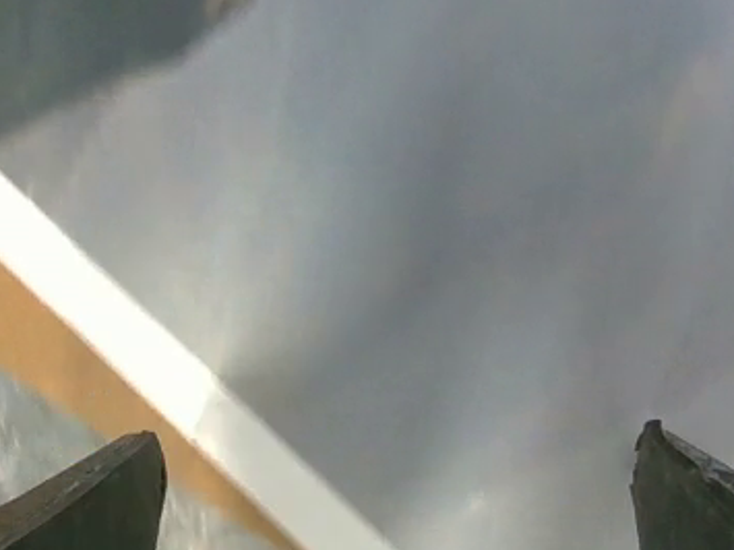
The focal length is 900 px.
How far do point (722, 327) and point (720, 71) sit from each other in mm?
41

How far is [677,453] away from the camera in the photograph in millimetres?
125

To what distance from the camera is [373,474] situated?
15.9 cm

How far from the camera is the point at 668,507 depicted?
4.90 inches

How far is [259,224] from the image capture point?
0.518 feet

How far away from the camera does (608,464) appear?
0.150 m

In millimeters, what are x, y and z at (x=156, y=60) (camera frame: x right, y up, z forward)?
(-36, 36, 158)

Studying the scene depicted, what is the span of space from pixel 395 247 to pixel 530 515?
0.053m

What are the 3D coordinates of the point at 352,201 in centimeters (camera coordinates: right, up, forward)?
(-0.2, 1.2, 15.4)

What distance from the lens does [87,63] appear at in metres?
0.161

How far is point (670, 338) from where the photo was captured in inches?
5.76

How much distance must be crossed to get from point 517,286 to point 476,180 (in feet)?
0.062

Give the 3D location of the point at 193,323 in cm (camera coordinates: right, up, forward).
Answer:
(-3.1, -0.9, 16.2)

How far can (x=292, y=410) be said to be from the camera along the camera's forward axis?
161mm

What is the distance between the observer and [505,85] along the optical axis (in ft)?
0.485

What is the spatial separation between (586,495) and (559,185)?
54 mm

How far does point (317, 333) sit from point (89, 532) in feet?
0.186
